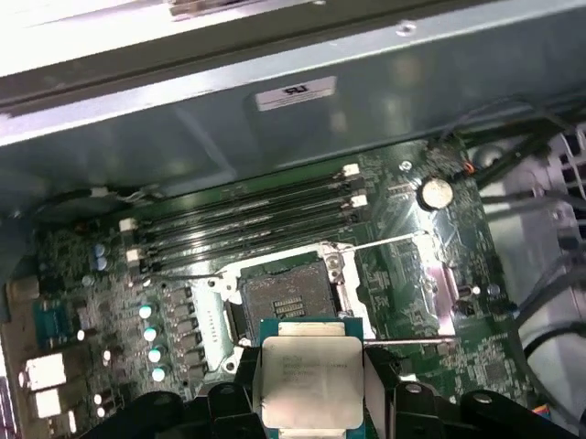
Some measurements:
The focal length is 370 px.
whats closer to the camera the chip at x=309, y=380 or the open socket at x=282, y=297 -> That's the chip.
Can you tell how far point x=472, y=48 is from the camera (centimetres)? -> I'd estimate 11.8 centimetres.
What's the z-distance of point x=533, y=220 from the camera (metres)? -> Somewhere near 0.256 metres.
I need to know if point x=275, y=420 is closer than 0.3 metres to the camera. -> yes
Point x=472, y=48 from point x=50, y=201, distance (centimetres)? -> Approximately 20.6 centimetres.
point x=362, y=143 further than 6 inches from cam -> yes
